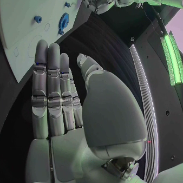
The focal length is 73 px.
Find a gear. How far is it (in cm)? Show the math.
Location: (64, 20)
Edge pixels: (58, 33), (67, 13)
Size in pixels = sqrt((67 - 58)^2 + (33 - 13)^2) = 22 px
Actual size: about 8.1 cm
Depth = focal length * actual size / size in pixels = 73 * 8.1 / 22 = 26.9 cm
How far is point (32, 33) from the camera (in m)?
0.140
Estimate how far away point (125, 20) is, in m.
2.060
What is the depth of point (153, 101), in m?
1.193
